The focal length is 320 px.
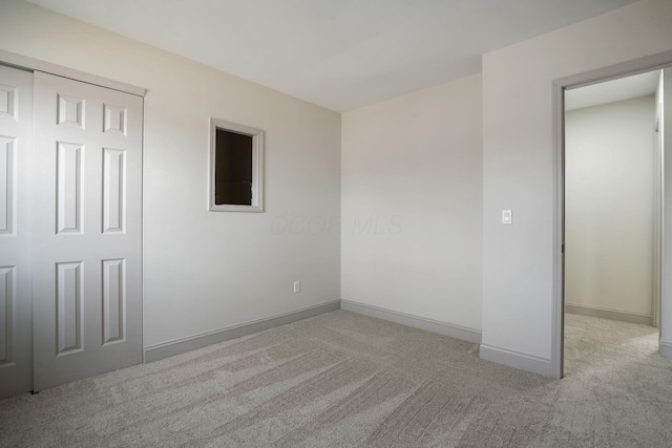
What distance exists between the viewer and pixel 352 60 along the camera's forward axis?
2953mm

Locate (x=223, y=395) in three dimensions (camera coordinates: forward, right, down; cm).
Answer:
(218, -76, 115)

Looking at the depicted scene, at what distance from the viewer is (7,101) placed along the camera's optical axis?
2.13m

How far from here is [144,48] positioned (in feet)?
8.71

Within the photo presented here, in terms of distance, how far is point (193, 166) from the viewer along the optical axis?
9.74ft

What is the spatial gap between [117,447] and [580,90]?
16.6 ft

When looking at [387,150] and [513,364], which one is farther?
[387,150]

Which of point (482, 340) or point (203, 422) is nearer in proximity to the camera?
point (203, 422)

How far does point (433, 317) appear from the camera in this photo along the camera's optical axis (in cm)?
351

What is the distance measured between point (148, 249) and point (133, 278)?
25 centimetres

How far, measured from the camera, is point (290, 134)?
3803 mm

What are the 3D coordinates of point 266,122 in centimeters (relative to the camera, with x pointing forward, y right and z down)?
(355, -77, -112)

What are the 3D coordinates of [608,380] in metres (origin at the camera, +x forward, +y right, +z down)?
(2.36, 1.99, 1.14)

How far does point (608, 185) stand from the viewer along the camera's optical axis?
4008mm

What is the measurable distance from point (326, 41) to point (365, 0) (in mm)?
568

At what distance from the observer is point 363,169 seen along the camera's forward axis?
4.19 m

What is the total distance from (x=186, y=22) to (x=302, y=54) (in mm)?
936

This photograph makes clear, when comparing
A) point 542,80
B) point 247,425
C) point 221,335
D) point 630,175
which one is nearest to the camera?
point 247,425

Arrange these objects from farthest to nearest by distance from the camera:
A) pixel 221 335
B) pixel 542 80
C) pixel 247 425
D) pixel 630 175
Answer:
pixel 630 175
pixel 221 335
pixel 542 80
pixel 247 425

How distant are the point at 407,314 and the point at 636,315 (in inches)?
106

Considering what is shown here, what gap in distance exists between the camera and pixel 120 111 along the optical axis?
2.53 metres

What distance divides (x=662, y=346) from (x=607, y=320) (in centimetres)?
117

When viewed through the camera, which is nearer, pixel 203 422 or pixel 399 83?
pixel 203 422
